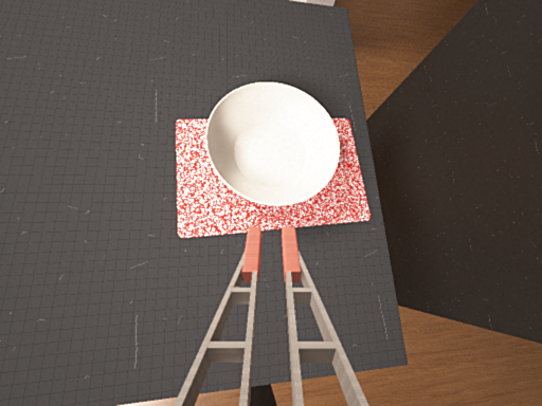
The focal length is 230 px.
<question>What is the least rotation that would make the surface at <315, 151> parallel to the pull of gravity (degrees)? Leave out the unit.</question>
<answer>59</answer>
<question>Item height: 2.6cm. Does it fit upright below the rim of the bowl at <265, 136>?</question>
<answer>yes</answer>
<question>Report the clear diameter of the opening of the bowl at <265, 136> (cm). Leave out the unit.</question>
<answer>20.8</answer>
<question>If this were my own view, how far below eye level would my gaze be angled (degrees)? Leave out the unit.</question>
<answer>73</answer>
